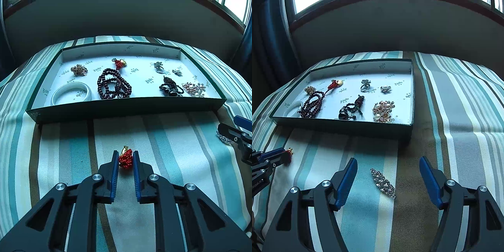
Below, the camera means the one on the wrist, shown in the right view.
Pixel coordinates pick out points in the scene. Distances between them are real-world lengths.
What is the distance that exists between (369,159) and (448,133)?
0.118m

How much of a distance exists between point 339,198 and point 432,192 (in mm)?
68

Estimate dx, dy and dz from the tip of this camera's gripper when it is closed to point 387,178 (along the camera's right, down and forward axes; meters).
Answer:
(-0.003, 0.020, 0.000)

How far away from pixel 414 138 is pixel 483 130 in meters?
0.127

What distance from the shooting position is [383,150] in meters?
0.152

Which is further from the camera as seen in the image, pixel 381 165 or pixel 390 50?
pixel 390 50

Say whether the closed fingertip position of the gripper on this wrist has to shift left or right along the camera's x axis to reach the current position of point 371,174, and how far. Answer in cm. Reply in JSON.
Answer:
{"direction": "left", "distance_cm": 2.1}

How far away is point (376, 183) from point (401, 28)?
2.495 ft

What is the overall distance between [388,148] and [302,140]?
15.4 cm

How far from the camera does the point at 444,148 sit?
0.450ft

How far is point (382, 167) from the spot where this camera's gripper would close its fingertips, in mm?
16

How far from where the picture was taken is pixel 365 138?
0.168m

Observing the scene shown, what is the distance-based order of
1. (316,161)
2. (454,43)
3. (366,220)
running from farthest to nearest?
(454,43), (316,161), (366,220)

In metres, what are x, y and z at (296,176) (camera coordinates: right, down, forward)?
(-0.129, 0.076, 0.140)

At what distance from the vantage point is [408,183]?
120 mm

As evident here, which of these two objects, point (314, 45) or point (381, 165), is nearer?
point (381, 165)

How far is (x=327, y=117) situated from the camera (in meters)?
0.207

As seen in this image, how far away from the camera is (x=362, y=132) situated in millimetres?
161

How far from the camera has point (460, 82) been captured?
232 mm

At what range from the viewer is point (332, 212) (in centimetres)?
5.5

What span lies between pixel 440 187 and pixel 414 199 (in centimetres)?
5.4

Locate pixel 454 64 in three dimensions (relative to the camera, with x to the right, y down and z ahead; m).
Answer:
(0.285, -0.243, 0.344)

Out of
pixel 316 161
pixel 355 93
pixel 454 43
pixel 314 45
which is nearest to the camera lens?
pixel 316 161

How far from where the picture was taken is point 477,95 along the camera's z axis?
0.636 feet

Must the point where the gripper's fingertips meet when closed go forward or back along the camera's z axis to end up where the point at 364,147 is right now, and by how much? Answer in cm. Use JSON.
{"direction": "forward", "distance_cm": 3.2}

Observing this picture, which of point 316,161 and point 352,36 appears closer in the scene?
point 316,161

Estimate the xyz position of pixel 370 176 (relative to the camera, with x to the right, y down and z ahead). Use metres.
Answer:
(-0.010, 0.060, 0.132)
